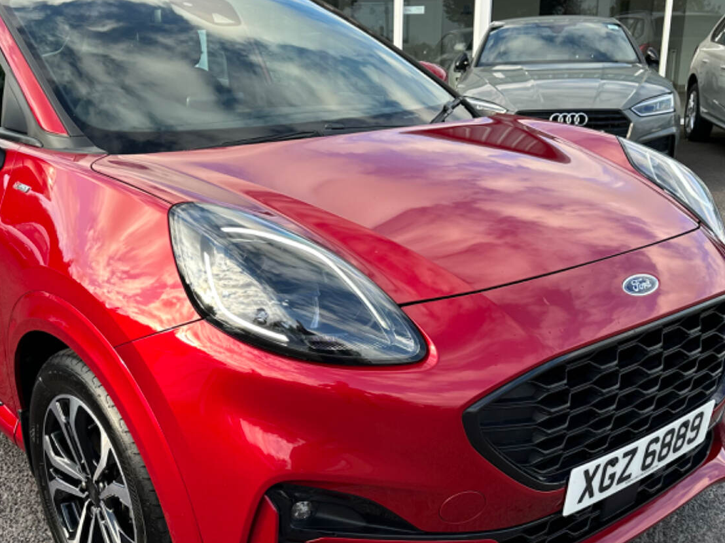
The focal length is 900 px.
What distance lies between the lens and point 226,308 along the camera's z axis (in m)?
1.62

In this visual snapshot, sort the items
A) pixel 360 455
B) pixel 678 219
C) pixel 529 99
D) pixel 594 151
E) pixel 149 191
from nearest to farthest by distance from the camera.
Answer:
pixel 360 455, pixel 149 191, pixel 678 219, pixel 594 151, pixel 529 99

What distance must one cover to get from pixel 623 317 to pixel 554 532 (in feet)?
1.50

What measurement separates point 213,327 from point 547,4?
1278cm

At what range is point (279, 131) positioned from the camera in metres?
2.39

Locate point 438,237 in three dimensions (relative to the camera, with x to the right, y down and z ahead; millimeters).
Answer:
(154, -69, 1858)

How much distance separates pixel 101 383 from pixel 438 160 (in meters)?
1.00

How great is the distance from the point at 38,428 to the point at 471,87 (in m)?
5.66

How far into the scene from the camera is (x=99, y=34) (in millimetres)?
2452

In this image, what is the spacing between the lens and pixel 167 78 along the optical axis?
2.41 metres

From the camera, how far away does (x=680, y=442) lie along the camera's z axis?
1.99 metres

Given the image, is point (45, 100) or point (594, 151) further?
point (594, 151)

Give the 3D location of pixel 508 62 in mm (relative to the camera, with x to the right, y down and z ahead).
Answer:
(1248, -1785, 7864)

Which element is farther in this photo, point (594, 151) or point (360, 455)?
point (594, 151)

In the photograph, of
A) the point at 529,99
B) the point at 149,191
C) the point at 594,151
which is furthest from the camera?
the point at 529,99

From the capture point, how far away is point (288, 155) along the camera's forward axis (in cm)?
218

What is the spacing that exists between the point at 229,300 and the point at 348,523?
0.46 m

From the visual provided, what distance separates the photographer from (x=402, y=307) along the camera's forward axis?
1.65 m

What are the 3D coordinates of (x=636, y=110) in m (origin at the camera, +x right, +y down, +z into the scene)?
(1.97, -1.16, 6.61)

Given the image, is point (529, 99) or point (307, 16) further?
point (529, 99)

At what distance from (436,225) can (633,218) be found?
0.51m

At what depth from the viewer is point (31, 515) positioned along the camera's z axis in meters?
2.52

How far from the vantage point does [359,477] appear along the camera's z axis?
5.13 feet
